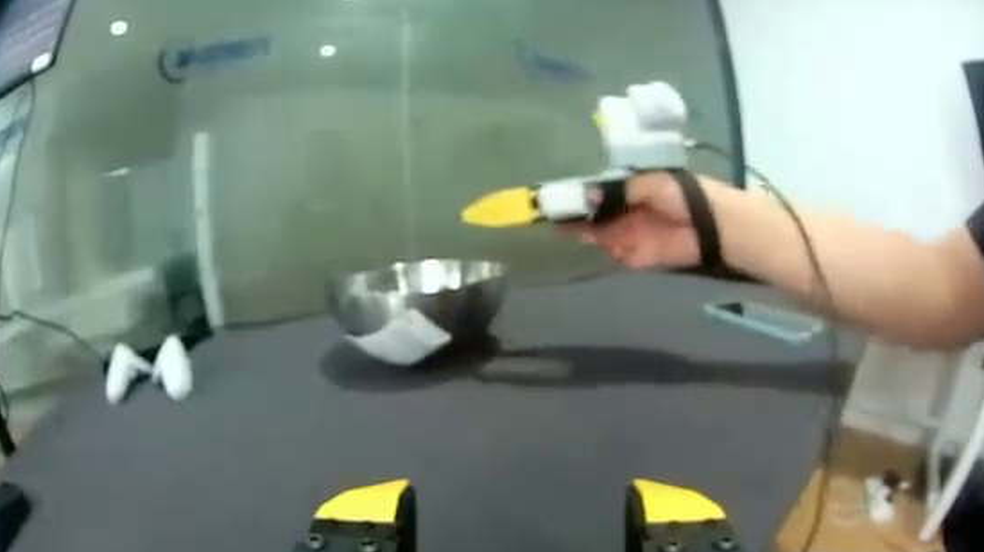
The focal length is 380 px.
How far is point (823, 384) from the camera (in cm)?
26.2
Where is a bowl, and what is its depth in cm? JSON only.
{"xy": [400, 312], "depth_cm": 30.6}
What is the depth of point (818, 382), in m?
0.266
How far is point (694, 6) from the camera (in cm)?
109.0
